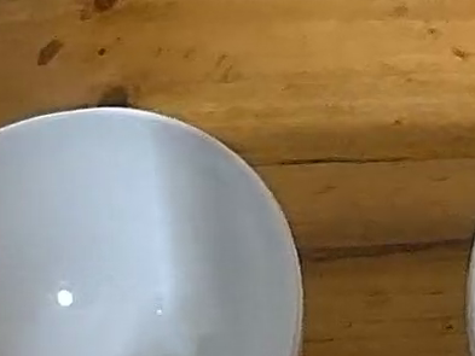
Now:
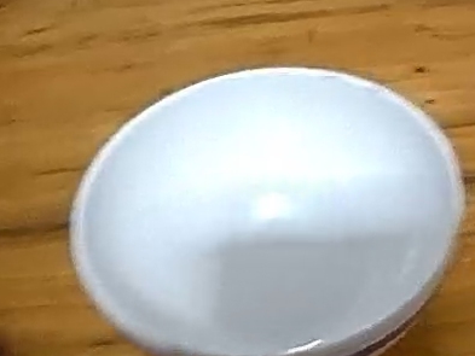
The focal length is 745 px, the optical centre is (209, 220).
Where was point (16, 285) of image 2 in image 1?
hidden
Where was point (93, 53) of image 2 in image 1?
out of view
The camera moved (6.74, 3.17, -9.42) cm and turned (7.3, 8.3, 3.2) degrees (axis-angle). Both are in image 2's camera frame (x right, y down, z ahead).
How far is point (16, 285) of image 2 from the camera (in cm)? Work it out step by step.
Match in image 1: hidden, so can't triangulate
Depth by eye ~ 28.5 cm
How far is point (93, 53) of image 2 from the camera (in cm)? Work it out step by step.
Match in image 1: out of view, so can't triangulate
Depth by eye ~ 38.0 cm
